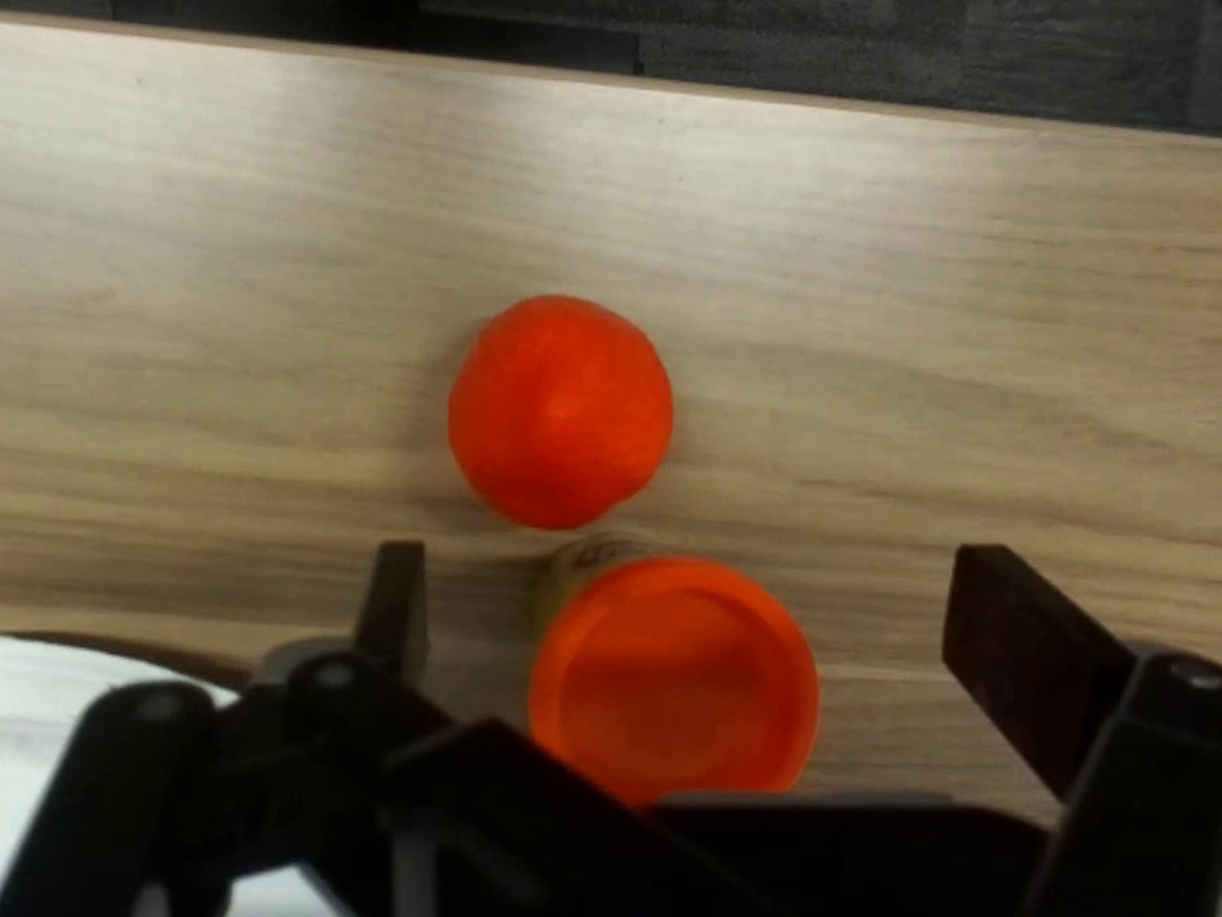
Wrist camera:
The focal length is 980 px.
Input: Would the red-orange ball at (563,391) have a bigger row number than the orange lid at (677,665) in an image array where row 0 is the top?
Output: no
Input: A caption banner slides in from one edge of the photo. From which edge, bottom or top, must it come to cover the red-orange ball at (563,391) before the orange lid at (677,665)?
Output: top
